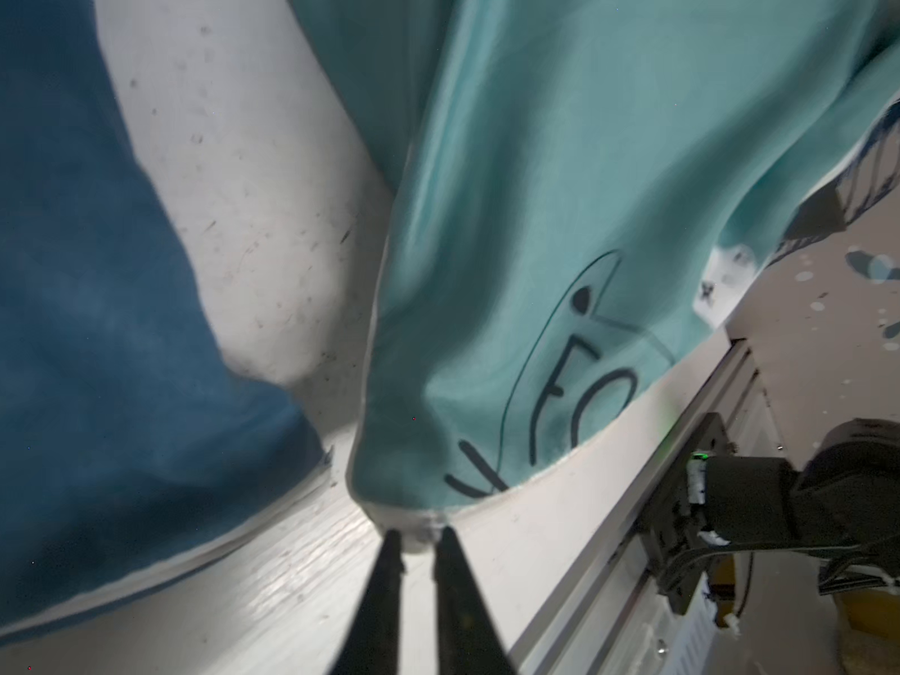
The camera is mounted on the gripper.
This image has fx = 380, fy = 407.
In the photo, the teal corner fabric seen at (609,151) is found to the right of the gripper.
Relative to the camera, the teal corner fabric seen at (609,151) sits at a depth of 0.12 meters.
Seen from the hand camera, aiming at the teal corner fabric seen at (609,151) calls for a shift up.
